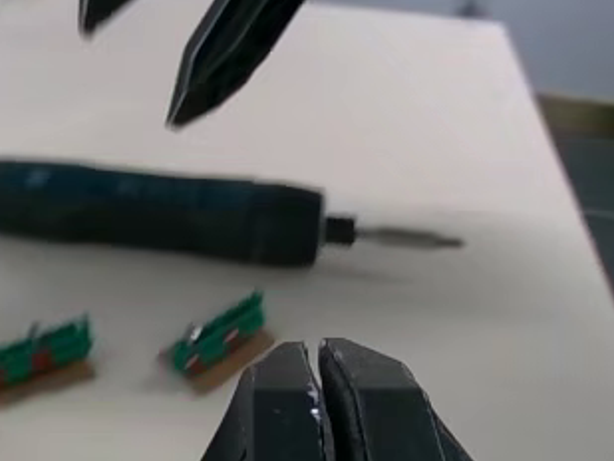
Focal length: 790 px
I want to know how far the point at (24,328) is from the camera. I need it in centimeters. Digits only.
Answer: 31.4
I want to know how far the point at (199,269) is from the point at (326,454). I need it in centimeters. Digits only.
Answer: 29.4
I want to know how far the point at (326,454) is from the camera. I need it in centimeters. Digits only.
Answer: 6.9
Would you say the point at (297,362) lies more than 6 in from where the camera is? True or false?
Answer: False.
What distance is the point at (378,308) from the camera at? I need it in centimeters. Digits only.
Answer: 35.4
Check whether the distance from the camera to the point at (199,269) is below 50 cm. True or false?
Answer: True.
